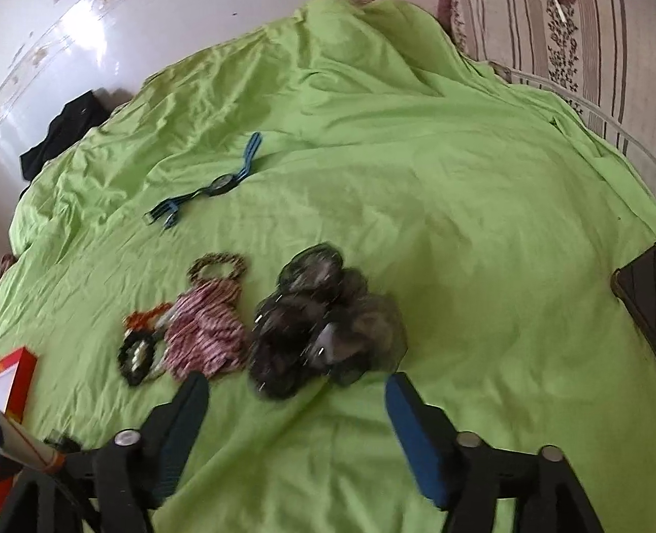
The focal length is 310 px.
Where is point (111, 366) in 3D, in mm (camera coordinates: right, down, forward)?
(-214, 97, 244)

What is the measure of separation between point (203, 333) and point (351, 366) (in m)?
0.124

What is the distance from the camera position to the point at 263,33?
0.442 metres

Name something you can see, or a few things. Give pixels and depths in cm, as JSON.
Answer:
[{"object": "blue-strapped watch", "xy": [221, 184], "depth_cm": 41.8}, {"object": "checkered scrunchie", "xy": [206, 329], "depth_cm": 21.2}, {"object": "black gauzy scrunchie", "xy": [327, 320], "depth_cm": 15.2}]

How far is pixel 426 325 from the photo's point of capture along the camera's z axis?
0.185 metres

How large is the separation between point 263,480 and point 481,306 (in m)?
0.169

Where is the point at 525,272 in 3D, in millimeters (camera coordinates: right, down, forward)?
(133, 1, 179)

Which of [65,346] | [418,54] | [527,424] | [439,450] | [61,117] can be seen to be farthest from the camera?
[61,117]

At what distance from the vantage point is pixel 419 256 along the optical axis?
0.216 m

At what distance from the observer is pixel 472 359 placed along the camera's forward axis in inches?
6.30

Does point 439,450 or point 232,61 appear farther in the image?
point 232,61

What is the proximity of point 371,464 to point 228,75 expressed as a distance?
1.833ft

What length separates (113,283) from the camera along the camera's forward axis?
338mm

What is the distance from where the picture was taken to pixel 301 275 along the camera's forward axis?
0.583ft

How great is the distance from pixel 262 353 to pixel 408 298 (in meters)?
0.101

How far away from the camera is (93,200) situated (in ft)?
1.623

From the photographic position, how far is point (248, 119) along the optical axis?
45.5 cm

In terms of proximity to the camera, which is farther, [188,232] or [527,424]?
[188,232]
